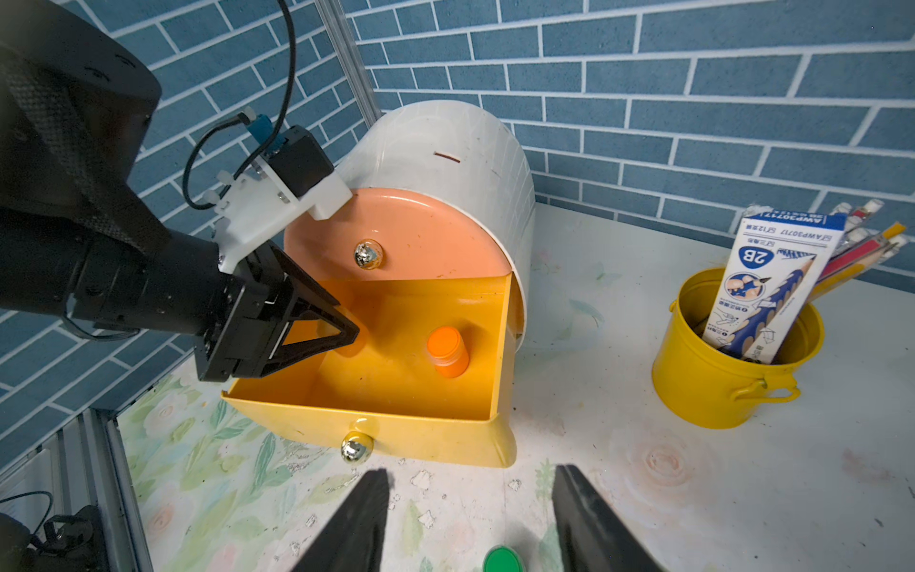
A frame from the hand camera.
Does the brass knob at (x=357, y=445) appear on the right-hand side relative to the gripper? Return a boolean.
false
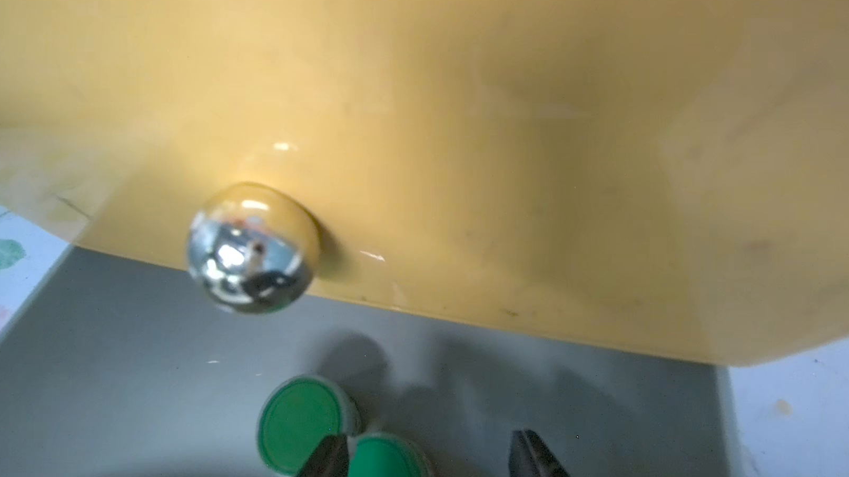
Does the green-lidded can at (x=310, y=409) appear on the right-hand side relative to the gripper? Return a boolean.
false
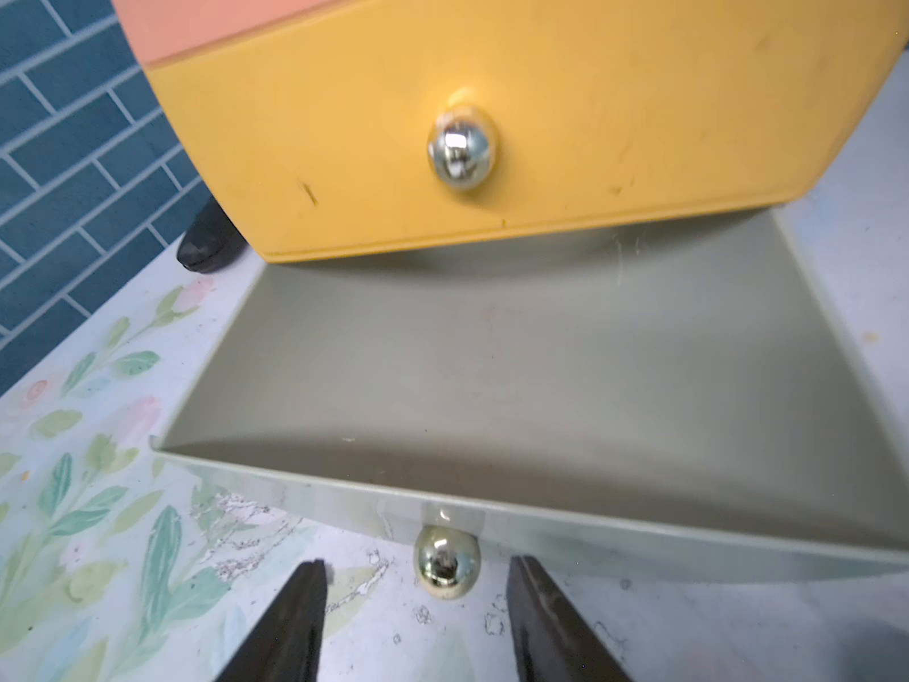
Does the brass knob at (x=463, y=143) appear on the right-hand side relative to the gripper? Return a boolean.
true
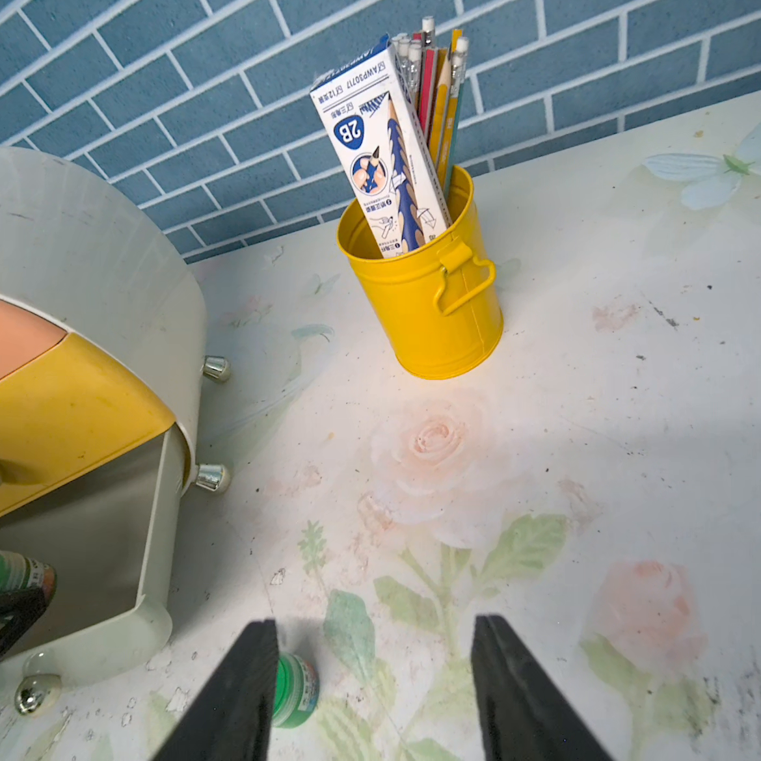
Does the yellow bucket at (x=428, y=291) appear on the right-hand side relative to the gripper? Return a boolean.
true
